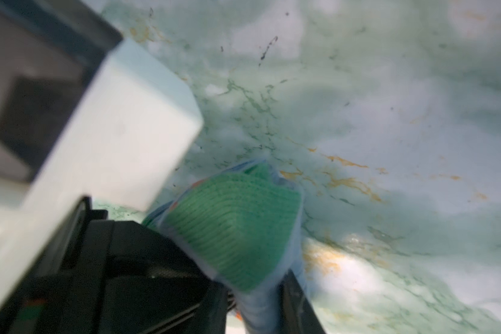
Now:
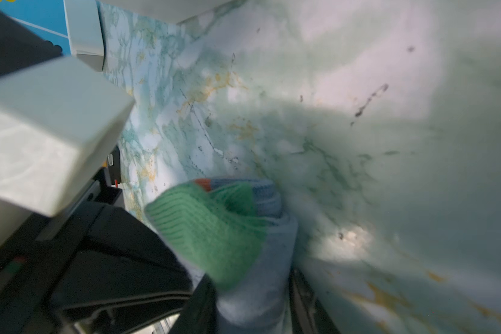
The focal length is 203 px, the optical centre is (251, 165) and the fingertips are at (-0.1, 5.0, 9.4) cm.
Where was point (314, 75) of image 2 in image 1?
[229, 30]
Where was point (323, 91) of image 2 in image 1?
[237, 42]
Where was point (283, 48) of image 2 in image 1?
[202, 7]
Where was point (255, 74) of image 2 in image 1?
[177, 29]
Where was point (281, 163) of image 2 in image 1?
[211, 104]
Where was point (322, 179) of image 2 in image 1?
[244, 109]
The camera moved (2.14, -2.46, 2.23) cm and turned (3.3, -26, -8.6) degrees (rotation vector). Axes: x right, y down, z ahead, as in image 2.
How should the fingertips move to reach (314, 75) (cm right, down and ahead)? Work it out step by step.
In image 1: (229, 30)
Lens distortion: small, but non-square pixels can throw off triangulation
Estimated depth: about 7.8 cm
Right of the camera: about 2.4 cm
Down from the camera: about -3.2 cm
Offset = (right, down, depth) - fingertips = (2.4, -3.2, 7.8) - (-0.1, 5.0, 9.4) = (2.5, -8.2, -1.6) cm
Is that point where the fingertips would close? no
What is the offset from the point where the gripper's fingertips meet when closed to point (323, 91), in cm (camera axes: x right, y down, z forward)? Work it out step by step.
In image 1: (237, 42)
Lens distortion: small, but non-square pixels can throw off triangulation
Estimated depth: about 7.6 cm
Right of the camera: about 2.7 cm
Down from the camera: about -2.6 cm
Offset = (right, down, depth) - fingertips = (2.7, -2.6, 7.6) - (-0.1, 5.0, 9.4) = (2.8, -7.6, -1.8) cm
Is that point where the fingertips would close? no
